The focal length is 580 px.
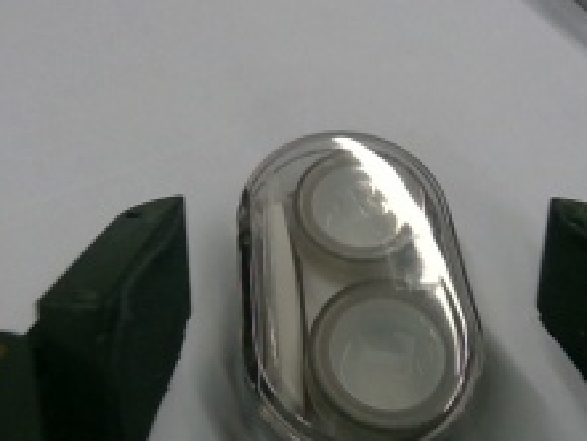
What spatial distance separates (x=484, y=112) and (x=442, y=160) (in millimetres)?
21

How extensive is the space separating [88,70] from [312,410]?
114 millimetres

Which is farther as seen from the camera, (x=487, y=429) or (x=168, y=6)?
(x=168, y=6)

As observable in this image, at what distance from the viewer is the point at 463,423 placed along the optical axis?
106 millimetres

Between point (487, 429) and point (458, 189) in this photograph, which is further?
point (458, 189)

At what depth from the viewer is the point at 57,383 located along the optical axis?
6.6cm

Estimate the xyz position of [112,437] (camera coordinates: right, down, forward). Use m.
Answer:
(-0.020, 0.024, 0.067)

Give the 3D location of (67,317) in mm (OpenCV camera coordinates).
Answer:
(-25, 11, 65)

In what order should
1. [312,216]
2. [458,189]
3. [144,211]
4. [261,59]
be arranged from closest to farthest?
[144,211]
[312,216]
[458,189]
[261,59]

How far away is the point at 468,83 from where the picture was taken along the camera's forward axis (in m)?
0.154

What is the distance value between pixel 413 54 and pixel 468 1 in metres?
0.032

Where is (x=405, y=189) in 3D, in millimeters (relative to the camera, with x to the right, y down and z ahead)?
(22, -6, 112)

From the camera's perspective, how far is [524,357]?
113 millimetres

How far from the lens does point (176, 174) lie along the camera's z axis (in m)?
0.139

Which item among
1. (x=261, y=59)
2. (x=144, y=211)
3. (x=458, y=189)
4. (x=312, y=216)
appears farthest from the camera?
(x=261, y=59)

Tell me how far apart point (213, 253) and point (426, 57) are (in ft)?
0.273

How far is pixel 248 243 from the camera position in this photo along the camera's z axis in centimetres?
10.9

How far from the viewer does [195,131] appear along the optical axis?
146 millimetres

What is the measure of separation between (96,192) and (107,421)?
8.1 cm

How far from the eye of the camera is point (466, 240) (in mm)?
127

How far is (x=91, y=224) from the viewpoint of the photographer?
132 mm

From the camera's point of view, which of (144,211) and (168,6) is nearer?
(144,211)

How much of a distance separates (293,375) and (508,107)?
9.5cm
